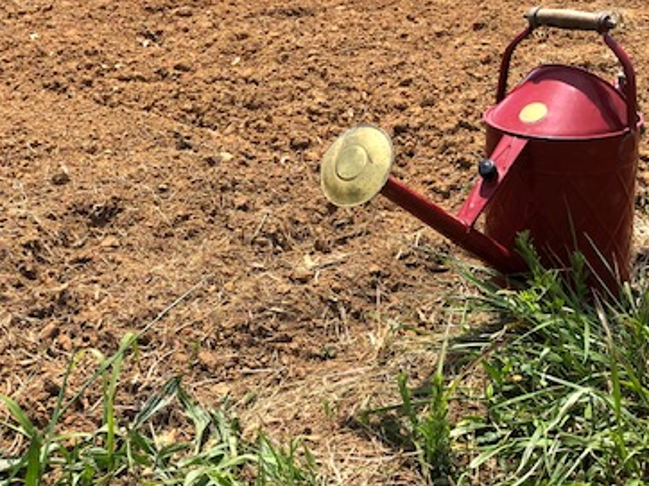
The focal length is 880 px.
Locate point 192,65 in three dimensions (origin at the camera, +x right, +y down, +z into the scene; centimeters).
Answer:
(-59, -79, 387)

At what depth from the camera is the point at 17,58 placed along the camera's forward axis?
3901 mm

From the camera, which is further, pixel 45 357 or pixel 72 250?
pixel 72 250

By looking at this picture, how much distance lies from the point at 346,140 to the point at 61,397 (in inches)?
30.9

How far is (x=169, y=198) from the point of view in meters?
2.81

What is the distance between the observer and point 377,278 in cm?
255

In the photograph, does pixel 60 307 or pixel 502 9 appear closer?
pixel 60 307

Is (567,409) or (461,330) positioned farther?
(461,330)

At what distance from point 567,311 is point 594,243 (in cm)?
19

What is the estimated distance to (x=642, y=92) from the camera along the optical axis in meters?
3.64

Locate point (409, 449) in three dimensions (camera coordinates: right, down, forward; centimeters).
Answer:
(18, 44, 196)

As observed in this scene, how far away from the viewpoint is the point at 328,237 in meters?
2.74

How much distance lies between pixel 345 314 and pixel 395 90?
149 cm

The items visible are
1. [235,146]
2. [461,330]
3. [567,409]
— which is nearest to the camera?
[567,409]

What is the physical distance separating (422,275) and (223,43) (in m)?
2.00

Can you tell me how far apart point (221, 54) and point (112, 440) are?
2542 millimetres

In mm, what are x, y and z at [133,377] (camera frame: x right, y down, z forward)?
(-458, 320, 2129)

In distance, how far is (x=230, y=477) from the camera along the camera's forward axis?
69.2 inches

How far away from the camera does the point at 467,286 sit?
2480 mm

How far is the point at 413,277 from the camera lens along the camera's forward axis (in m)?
2.57

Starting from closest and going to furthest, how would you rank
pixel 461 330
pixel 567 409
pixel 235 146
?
1. pixel 567 409
2. pixel 461 330
3. pixel 235 146

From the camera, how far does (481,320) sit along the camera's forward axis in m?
2.32

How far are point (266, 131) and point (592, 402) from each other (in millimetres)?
1757
